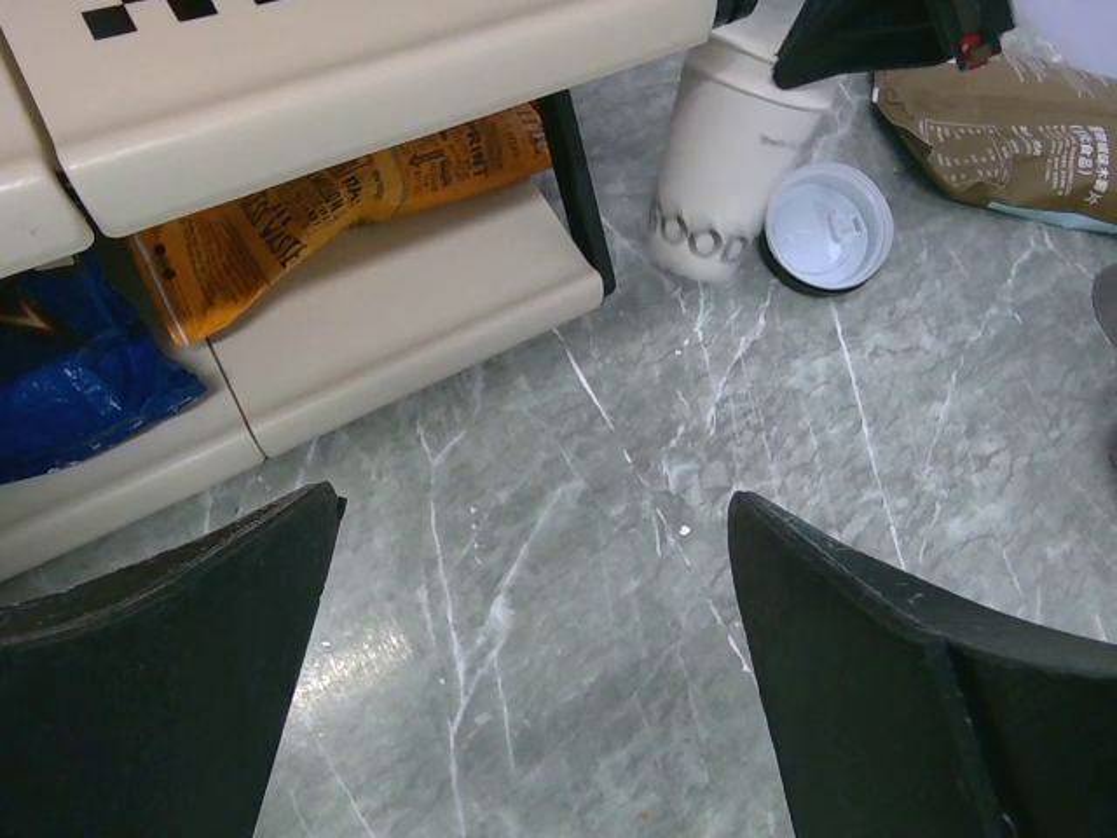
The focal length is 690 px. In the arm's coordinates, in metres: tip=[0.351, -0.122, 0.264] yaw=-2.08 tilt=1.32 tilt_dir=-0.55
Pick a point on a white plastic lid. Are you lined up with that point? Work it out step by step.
White plastic lid: at (828, 227)
Going straight down, the gripper lands at: (479, 643)
Offset right in the picture: about 0.232 m
Offset up in the picture: about 0.291 m
Picture right, in the arm's axes = (cos(yaw), sin(yaw)) = (cos(-2.08), sin(-2.08)) = (-0.487, -0.873)
Picture up, in the arm's axes = (-sin(yaw), cos(yaw)) = (0.873, -0.487)
Move = offset right * picture right + offset up * picture up = 0.232 * (-0.487, -0.873) + 0.291 * (0.873, -0.487) = (0.141, -0.344) m
New position = tip + move = (0.351, -0.122) + (0.141, -0.344) = (0.492, -0.466) m
Length of the move = sqrt(0.141^2 + (-0.344)^2) = 0.372 m
Lined up (within 0.02 m)? 0.372 >= 0.02, so no
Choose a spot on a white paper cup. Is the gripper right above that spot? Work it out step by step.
White paper cup: at (742, 130)
Going straight down, the gripper lands at: (479, 643)
Offset right in the picture: about 0.123 m
Offset up in the picture: about 0.259 m
Picture right, in the arm's axes = (cos(yaw), sin(yaw)) = (cos(-2.08), sin(-2.08)) = (-0.487, -0.873)
Picture up, in the arm's axes = (-sin(yaw), cos(yaw)) = (0.873, -0.487)
Move = offset right * picture right + offset up * picture up = 0.123 * (-0.487, -0.873) + 0.259 * (0.873, -0.487) = (0.166, -0.234) m
New position = tip + move = (0.351, -0.122) + (0.166, -0.234) = (0.517, -0.356) m
Length of the move = sqrt(0.166^2 + (-0.234)^2) = 0.287 m
Lined up (within 0.02 m)? 0.287 >= 0.02, so no
